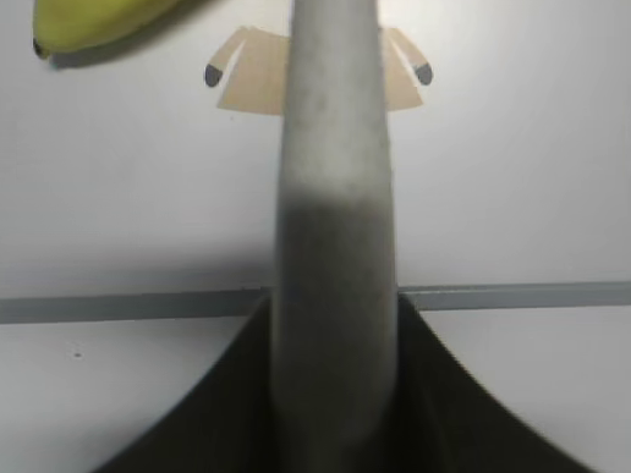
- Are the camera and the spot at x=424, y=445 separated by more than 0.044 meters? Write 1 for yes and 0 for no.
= 1
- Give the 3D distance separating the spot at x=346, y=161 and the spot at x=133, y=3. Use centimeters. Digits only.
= 9.5
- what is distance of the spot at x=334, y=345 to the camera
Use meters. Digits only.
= 0.085
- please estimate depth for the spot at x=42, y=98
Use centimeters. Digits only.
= 17.9
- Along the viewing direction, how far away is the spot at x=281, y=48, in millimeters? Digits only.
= 175
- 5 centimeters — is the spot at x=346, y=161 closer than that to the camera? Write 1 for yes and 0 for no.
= 0
